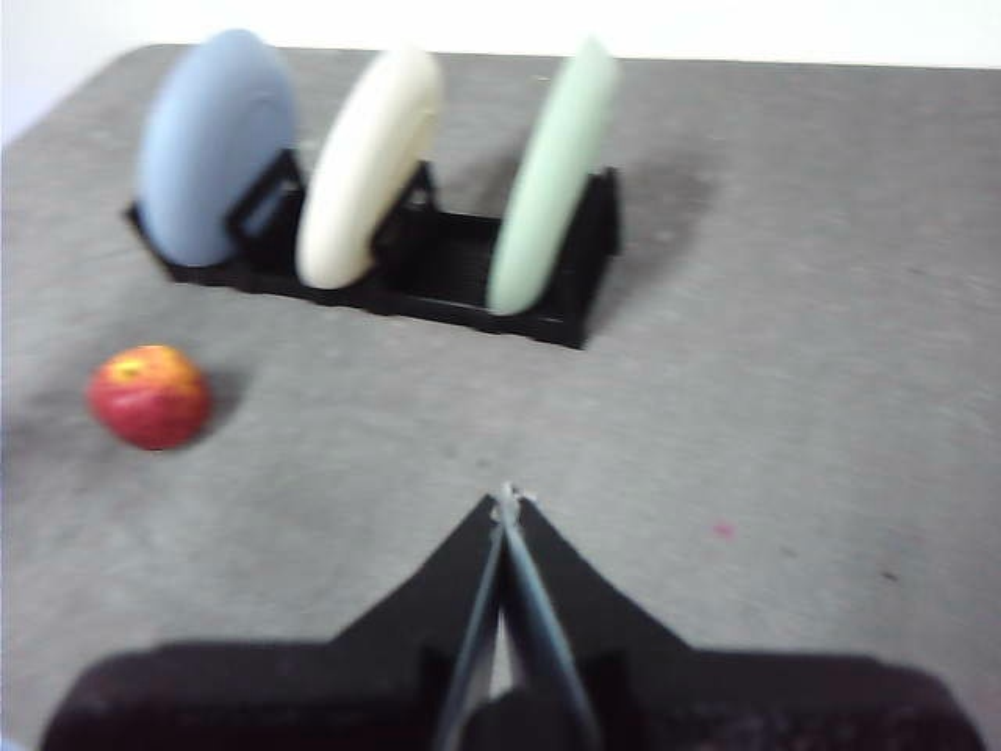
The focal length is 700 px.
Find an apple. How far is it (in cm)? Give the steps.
Location: (150, 395)
Opposite edges: (112, 357), (191, 437)
Span in pixels = √((191 - 112)² + (437 - 357)²) = 112 px
Real span ≈ 7.8 cm
Depth = focal length · real span / span in pixels = 700 · 7.8 / 112 = 48.8 cm
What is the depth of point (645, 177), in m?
0.64
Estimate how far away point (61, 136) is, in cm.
86.0
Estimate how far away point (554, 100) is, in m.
0.39
